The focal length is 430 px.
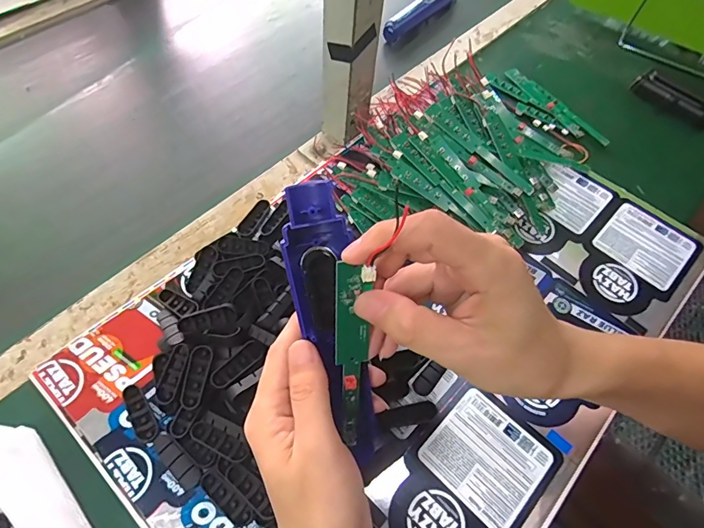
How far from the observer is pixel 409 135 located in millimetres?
460

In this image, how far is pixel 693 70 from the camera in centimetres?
65.5

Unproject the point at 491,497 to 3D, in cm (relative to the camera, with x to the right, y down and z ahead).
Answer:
(10.9, 18.2, 33.5)

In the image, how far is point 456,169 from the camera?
0.450 m

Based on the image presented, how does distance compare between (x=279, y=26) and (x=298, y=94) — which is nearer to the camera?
(x=298, y=94)

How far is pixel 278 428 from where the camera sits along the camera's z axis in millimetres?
234

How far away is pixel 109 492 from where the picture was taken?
0.334 meters

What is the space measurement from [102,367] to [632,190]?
580 mm

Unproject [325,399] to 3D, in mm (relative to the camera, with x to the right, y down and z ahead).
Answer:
(-14, 74, 235)

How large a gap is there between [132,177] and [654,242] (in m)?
0.588

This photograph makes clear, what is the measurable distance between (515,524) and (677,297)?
283 mm

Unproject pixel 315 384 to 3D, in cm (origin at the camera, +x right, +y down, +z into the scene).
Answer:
(-2.0, 6.5, 23.5)

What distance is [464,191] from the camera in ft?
1.436

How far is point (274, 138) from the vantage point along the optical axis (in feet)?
1.805

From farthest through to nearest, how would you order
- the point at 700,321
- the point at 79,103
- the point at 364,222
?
the point at 700,321 → the point at 79,103 → the point at 364,222

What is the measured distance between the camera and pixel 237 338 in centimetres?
36.1

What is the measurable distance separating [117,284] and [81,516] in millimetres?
197

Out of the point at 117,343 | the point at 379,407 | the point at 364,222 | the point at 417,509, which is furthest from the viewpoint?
the point at 364,222

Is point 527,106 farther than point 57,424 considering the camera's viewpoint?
Yes

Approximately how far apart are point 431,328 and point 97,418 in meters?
0.294

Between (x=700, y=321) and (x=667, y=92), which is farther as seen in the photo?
(x=700, y=321)

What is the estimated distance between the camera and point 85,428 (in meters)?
0.343

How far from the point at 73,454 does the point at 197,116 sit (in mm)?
404
